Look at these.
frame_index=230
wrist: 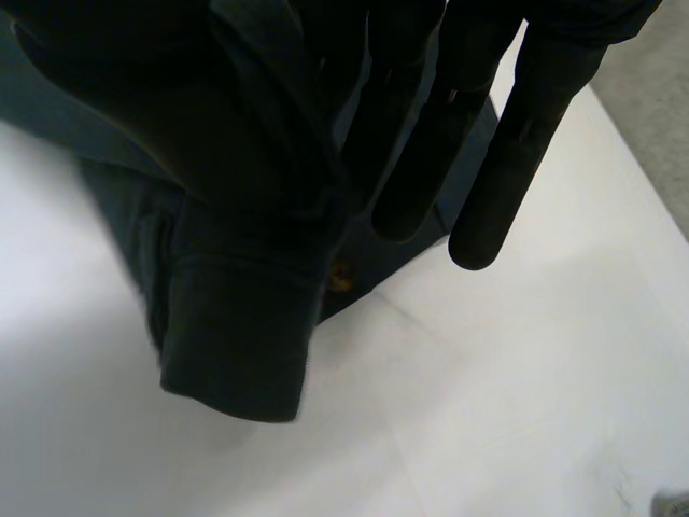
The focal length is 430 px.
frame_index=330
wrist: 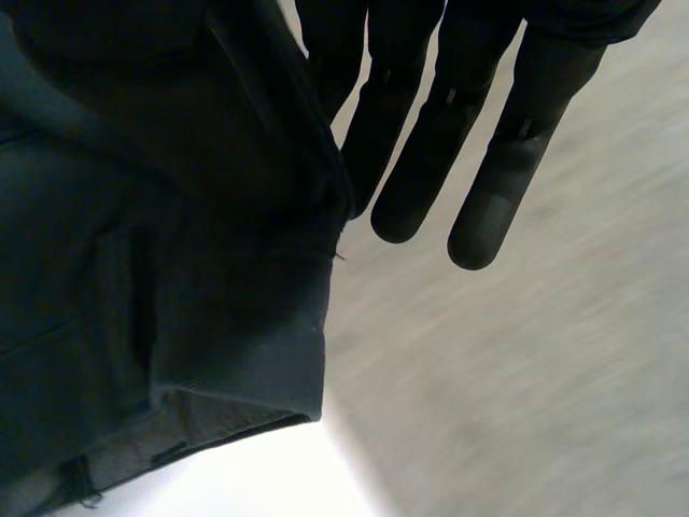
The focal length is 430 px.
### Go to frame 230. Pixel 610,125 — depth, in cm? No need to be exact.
58

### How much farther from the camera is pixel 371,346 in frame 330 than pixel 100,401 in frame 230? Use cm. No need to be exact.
42

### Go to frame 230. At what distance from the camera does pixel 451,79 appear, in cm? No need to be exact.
12

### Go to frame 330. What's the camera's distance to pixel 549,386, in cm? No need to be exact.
52

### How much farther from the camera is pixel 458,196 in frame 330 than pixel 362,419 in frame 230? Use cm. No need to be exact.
34

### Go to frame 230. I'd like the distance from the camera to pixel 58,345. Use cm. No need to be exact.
17

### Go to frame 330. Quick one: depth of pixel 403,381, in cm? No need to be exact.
58

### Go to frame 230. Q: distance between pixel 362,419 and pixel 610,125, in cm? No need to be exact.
58

